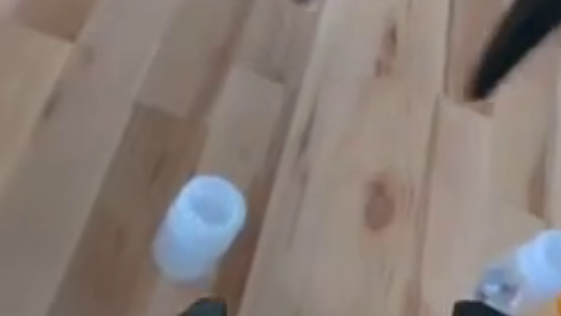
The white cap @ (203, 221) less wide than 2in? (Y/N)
Y.
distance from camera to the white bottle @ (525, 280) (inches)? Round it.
16in.
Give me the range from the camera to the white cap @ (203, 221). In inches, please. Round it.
13in.
